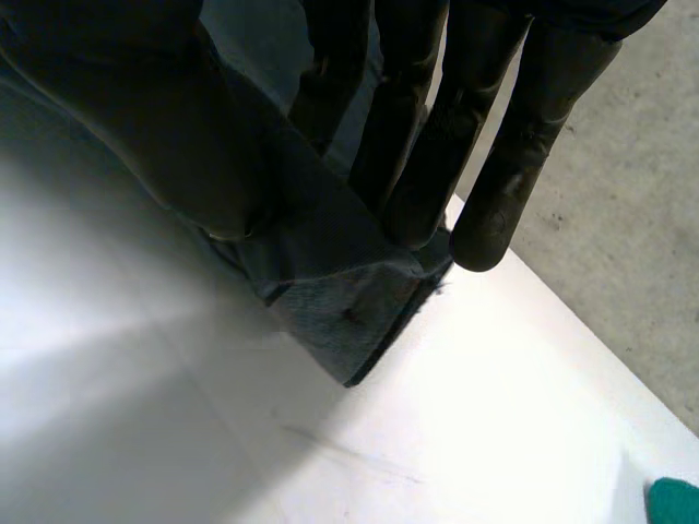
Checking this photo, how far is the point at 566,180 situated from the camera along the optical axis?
0.575 metres

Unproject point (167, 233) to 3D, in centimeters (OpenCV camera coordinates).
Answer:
(-9.4, -1.3, 22.8)

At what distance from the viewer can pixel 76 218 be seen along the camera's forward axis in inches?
7.86

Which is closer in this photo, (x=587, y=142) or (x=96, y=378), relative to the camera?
(x=96, y=378)

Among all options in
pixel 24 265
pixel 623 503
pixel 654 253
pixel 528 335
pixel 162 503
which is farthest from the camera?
pixel 654 253

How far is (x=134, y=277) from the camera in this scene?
0.197 metres

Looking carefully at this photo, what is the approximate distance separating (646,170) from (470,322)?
0.347 metres

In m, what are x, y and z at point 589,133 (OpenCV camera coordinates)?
(0.315, -0.162, 0.553)

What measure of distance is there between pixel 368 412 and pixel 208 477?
0.310 ft

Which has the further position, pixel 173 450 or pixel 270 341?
pixel 270 341

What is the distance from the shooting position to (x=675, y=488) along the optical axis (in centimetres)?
32.4

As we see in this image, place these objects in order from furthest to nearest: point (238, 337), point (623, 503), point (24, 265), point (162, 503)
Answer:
point (623, 503) > point (238, 337) > point (24, 265) > point (162, 503)

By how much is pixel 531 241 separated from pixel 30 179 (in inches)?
22.96

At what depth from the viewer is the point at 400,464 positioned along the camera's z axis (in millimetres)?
215

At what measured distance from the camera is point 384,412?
0.234 meters

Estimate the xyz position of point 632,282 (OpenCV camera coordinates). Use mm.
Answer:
(371, 31, 551)

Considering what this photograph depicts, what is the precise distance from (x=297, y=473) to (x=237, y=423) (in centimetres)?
3.3

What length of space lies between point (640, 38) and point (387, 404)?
1.794ft

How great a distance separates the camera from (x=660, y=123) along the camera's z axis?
20.11 inches

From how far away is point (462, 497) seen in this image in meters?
0.224

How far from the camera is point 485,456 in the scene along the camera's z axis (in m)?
0.257

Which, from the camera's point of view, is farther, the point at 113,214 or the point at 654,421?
the point at 654,421

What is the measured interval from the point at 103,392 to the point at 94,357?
0.015 meters
